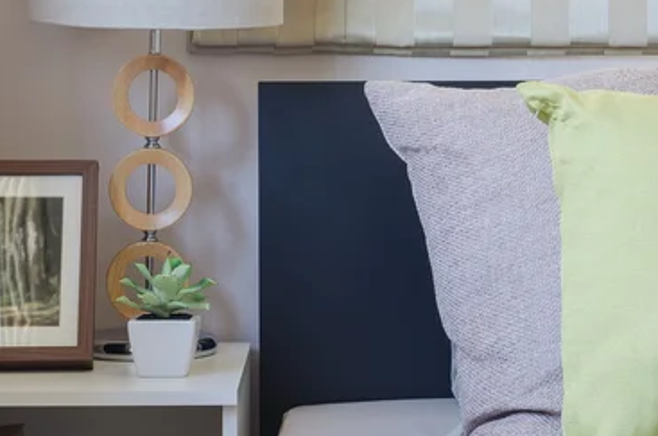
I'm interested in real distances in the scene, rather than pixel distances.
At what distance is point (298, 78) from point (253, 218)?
0.24m

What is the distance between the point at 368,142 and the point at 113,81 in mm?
408

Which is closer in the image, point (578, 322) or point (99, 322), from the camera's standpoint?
point (578, 322)

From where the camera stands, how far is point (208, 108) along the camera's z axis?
2537 millimetres

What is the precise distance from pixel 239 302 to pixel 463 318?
63 centimetres

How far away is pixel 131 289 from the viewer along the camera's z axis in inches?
97.4

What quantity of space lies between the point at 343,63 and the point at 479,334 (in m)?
0.66

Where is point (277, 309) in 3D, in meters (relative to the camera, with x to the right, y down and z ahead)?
(-0.08, 0.14, 2.44)

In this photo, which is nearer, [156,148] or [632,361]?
[632,361]

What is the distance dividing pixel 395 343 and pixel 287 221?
25 cm

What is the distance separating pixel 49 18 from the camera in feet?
7.31

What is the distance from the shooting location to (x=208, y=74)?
2.53 metres

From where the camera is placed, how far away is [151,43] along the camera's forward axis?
93.6 inches

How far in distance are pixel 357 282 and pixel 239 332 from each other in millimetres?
251

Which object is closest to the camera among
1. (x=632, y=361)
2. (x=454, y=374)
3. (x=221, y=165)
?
(x=632, y=361)

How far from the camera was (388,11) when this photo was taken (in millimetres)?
2481

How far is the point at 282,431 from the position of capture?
2248 millimetres

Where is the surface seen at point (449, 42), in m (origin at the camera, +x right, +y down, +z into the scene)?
(0.19, -0.27, 2.49)

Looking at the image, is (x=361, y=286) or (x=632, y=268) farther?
(x=361, y=286)

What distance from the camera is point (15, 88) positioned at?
2535mm

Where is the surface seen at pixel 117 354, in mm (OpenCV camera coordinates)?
(-308, 198, 2335)

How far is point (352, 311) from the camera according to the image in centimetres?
244

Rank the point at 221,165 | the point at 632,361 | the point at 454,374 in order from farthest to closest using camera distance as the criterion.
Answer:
the point at 221,165, the point at 454,374, the point at 632,361
